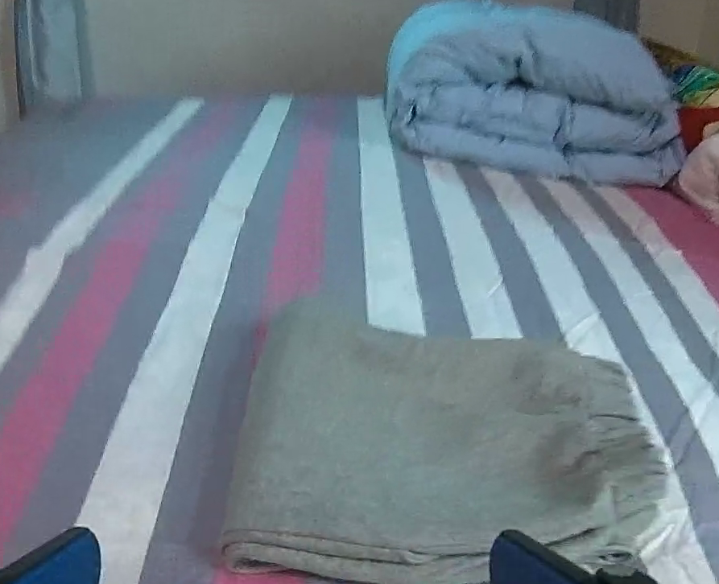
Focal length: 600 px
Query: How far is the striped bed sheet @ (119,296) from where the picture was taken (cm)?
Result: 57.8cm
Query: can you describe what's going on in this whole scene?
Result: a greyish folded piece of clothing or cloth lies on a bed with a striped sheet in grey, white and pink. a thick blue-grey duvet is folded up at the back, with some colourful fabric beside it. the blue tips of a gripper poke in at the bottom edge.
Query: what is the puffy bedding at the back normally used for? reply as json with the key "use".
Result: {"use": "keeping warm while sleeping"}
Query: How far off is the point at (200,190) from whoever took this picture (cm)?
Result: 81.9cm
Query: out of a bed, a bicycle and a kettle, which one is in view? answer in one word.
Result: bed
